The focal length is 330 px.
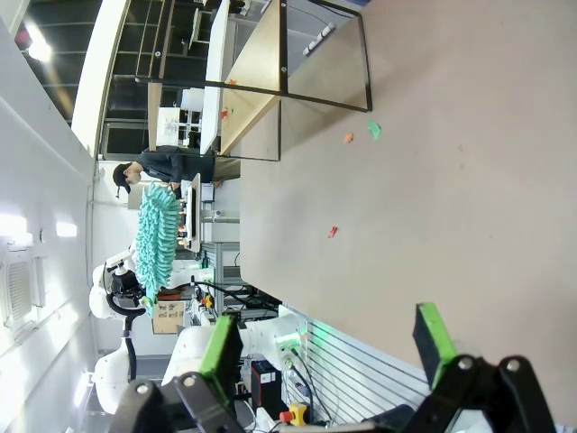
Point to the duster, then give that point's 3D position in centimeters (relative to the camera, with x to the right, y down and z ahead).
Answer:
[155, 234], at (-27.9, 2.6, 63.3)

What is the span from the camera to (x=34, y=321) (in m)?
2.61

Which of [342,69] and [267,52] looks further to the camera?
[342,69]

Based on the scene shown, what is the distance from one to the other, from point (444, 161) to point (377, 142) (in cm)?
14.2

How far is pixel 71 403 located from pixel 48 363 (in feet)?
3.46

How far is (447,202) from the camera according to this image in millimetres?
360

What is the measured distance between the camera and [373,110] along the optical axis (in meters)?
0.49

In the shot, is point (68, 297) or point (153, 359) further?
point (153, 359)

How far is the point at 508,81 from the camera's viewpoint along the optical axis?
0.872 ft

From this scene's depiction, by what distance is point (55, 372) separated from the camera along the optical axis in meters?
2.96

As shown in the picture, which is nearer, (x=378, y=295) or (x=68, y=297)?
(x=378, y=295)

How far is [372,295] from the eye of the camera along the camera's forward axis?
1.617ft

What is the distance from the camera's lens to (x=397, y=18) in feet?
1.38

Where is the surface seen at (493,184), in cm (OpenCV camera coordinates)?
(22.0, -4.1, 29.7)

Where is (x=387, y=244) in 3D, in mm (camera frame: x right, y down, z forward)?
(146, 32, 466)

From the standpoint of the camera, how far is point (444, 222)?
365 mm

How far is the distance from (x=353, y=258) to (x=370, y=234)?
6.3 cm

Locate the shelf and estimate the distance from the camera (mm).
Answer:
(256,67), 527 mm

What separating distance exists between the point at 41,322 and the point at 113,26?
16.642 feet
